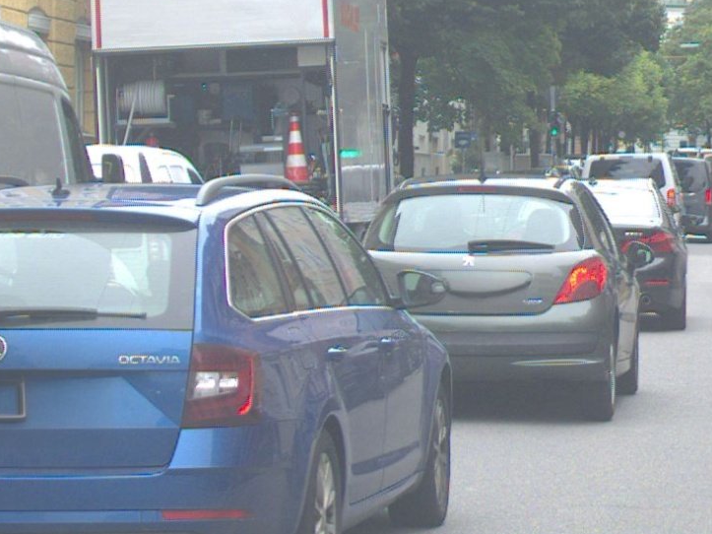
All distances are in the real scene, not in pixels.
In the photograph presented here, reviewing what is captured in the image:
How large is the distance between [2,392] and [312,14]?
24.7 metres

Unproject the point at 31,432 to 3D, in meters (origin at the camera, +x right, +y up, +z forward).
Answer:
(-0.99, -0.50, 10.38)

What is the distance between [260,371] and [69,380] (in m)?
0.63

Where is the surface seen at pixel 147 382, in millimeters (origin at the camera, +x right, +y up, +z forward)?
(-637, -351, 10336)

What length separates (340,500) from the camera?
11129 mm

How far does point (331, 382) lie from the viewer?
10.7 m

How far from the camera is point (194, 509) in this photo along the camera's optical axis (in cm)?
1028

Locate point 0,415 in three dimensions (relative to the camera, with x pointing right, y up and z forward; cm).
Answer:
(-110, -45, 1045)

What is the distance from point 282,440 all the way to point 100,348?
25.6 inches

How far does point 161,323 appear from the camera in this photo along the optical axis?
10.3 metres

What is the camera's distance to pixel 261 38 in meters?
34.9

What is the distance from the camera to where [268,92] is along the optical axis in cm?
3715

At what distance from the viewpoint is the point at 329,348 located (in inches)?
437

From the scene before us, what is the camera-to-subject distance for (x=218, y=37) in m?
35.0

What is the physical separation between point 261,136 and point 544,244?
1798 centimetres

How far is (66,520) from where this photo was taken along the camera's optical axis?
10284mm

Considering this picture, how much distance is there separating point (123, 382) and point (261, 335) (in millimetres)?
529
